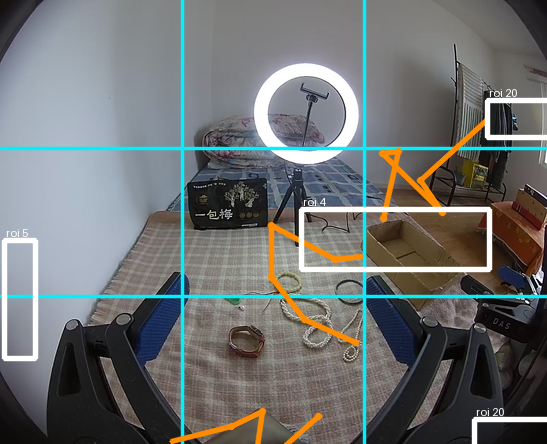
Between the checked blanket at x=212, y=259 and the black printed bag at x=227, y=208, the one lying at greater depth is the black printed bag.
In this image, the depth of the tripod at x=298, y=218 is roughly 57.3 centimetres.
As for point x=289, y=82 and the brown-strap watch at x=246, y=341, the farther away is point x=289, y=82.
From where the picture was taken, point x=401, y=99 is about 150.7 centimetres away.
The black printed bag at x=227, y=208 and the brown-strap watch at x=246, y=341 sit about 38.8 centimetres from each other.
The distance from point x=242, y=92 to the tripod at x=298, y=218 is 137.2 centimetres.
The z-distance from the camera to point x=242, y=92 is 146.7 centimetres.
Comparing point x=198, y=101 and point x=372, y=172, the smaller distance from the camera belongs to point x=198, y=101.
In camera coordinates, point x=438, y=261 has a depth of 43.2 centimetres.
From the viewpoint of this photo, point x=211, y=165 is 123.6 centimetres away.
